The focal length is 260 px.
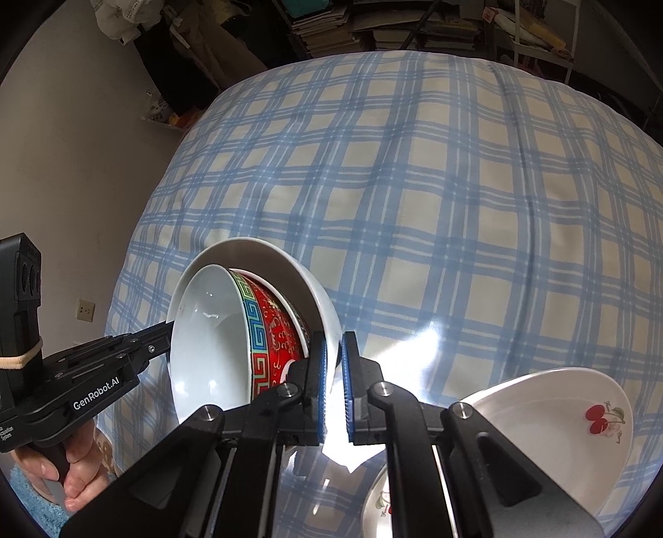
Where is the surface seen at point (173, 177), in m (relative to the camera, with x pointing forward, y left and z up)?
(0.330, 0.251, 0.155)

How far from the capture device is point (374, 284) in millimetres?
160

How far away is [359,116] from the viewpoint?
210 mm

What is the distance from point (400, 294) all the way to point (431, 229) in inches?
1.84

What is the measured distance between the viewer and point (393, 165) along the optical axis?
17.5cm

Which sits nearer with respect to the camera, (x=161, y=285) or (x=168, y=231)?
(x=161, y=285)

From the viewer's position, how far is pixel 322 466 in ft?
0.481

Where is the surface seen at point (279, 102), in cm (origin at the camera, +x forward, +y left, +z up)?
(26.8, 6.5, 21.9)

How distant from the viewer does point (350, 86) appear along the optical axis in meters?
0.230

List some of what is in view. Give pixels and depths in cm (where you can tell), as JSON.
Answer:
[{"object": "large white bowl", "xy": [289, 272]}, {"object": "red patterned bowl", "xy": [273, 331], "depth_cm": 11.4}, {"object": "wall", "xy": [62, 186]}]

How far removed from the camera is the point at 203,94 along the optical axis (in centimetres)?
69.5

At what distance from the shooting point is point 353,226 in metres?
0.173

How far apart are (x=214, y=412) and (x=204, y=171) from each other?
0.943 ft

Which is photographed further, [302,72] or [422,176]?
[302,72]

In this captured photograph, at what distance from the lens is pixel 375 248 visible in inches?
6.46

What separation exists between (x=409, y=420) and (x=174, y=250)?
286 mm

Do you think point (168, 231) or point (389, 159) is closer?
point (389, 159)

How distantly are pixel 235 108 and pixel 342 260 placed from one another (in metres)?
0.307
